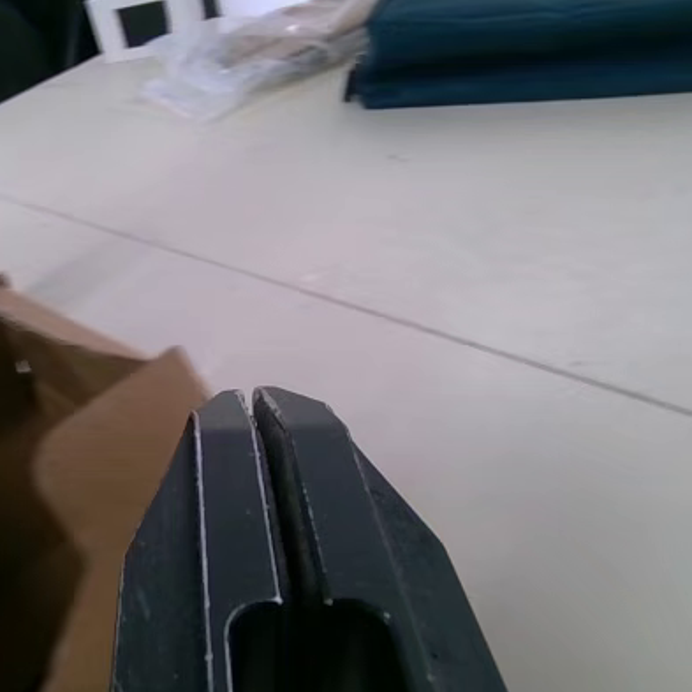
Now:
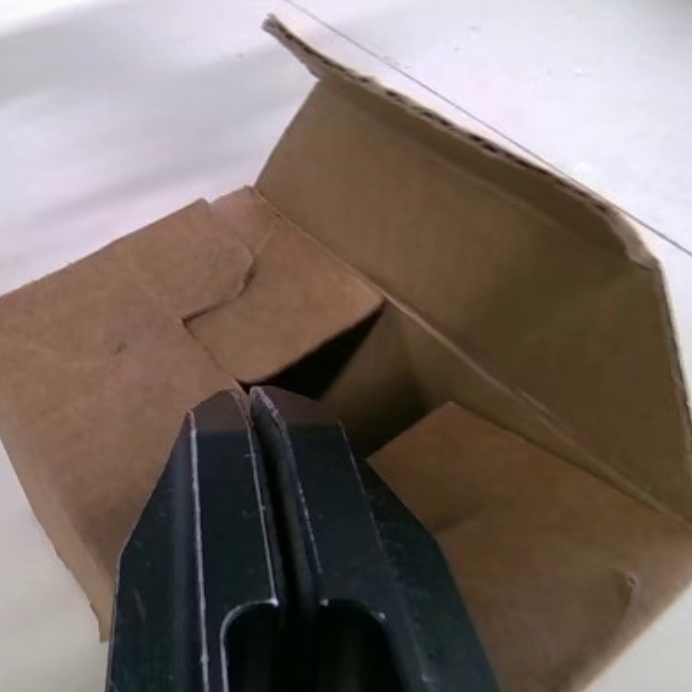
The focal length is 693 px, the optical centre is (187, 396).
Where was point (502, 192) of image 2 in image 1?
[86, 364]
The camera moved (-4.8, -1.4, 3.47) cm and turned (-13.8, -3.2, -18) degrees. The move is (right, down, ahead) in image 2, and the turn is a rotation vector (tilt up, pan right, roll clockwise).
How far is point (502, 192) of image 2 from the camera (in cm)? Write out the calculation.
In image 1: (86, 364)
Lens distortion: small
With the camera's turn undone = (86, 364) rotated by (13.8, 3.2, 18) degrees = (163, 170)
Disparity in x = 163 - 502 = -339 px
Pixels from centre = 163 - 187 = -24 px
Depth = (focal length · move right - pixels from centre · move ahead) / disparity = (693 · (-4.8) - (-24) · 3.47) / (-339) = (-3326.4 - (-83.28)) / (-339) = -3243.12 / (-339) = 9.6 cm
